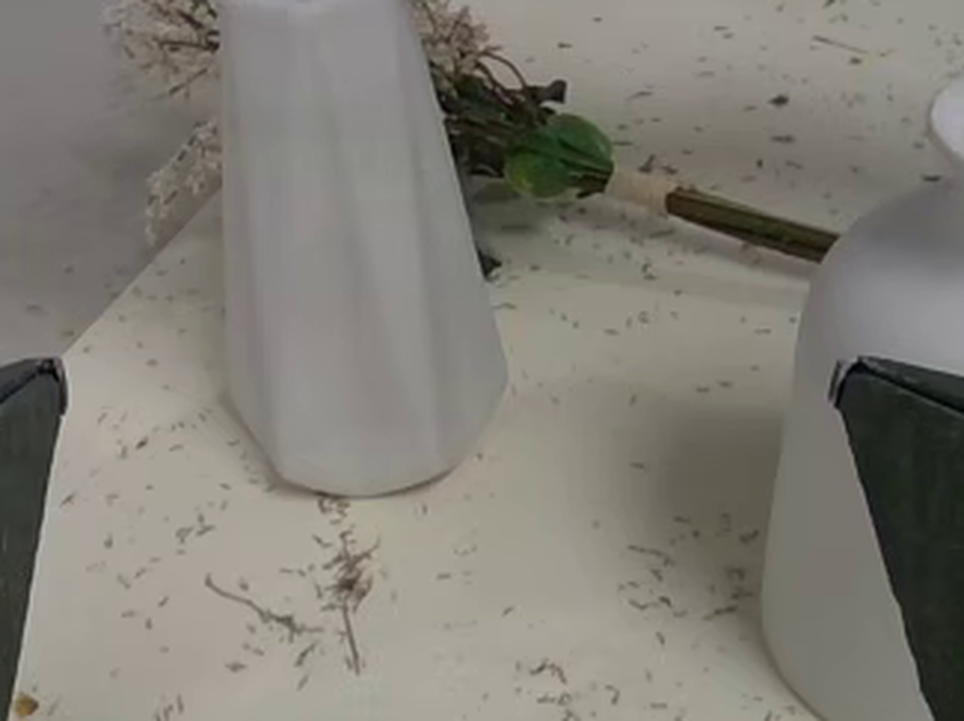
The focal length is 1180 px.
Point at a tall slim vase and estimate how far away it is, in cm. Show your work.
Location: (366, 339)
Endpoints: (228, 229), (468, 218)
Apparent size = √((468 − 228)² + (229 − 218)²) = 240 px
Physical size ≈ 5.7 cm
Depth = focal length × physical size / apparent size = 1180 × 5.7 / 240 = 28.0 cm
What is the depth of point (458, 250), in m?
0.280
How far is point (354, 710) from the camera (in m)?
0.252
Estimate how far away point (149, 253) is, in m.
0.413
